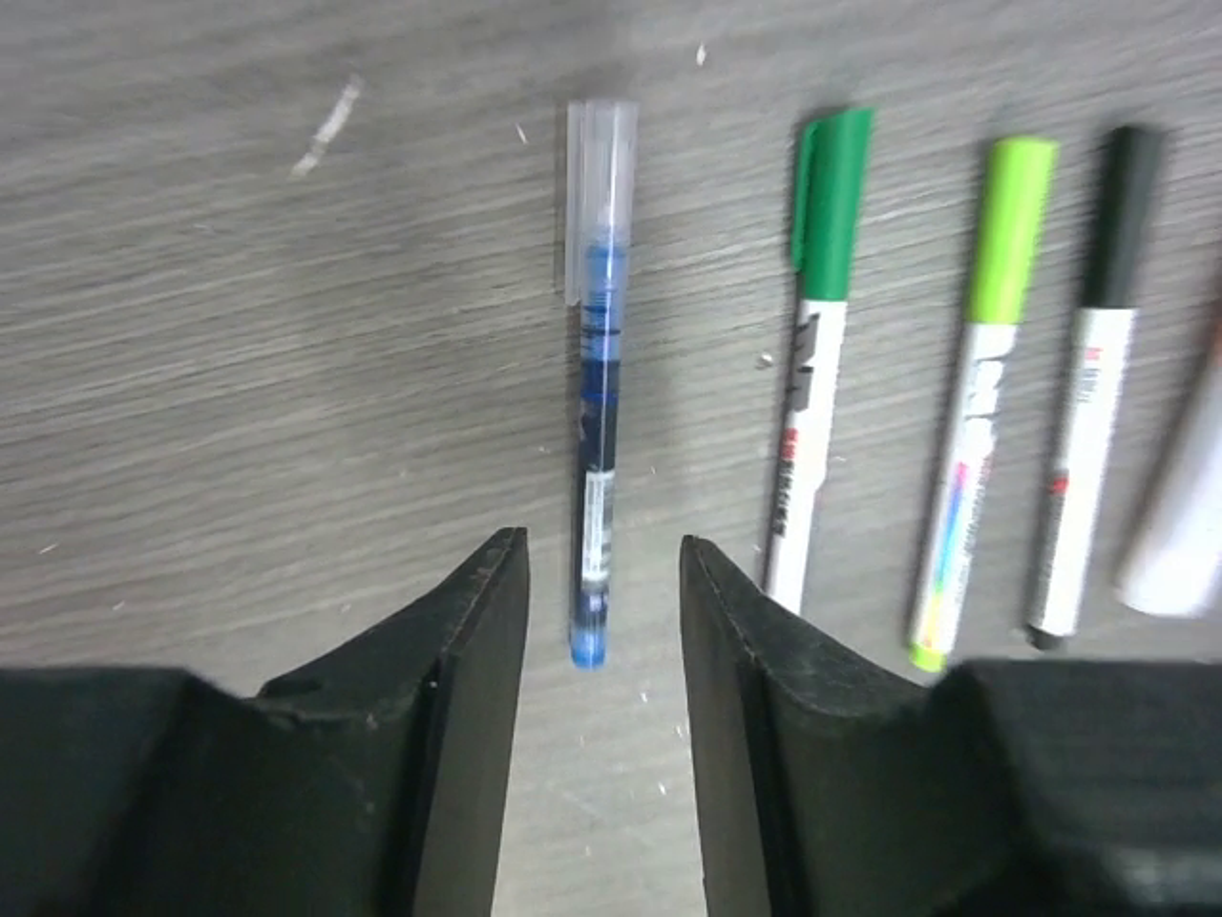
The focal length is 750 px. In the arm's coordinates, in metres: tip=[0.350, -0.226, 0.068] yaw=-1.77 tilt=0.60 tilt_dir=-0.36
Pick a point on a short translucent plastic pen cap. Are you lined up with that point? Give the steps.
Short translucent plastic pen cap: pixel (600, 125)
Going straight down, the gripper lands at: (585, 486)
Offset right in the picture: about 0.004 m
Offset up in the picture: about 0.083 m
Picture right, in the arm's axes = (cos(yaw), sin(yaw)) = (cos(-1.77), sin(-1.77)) = (-0.198, -0.980)
Picture up, in the arm's axes = (-sin(yaw), cos(yaw)) = (0.980, -0.198)
Move = offset right * picture right + offset up * picture up = 0.004 * (-0.198, -0.980) + 0.083 * (0.980, -0.198) = (0.081, -0.020) m
Target = tip + move = (0.350, -0.226) + (0.081, -0.020) = (0.431, -0.246) m
Length of the move = sqrt(0.081^2 + (-0.020)^2) = 0.083 m
Lined up (within 0.02 m)? 0.083 >= 0.02, so no
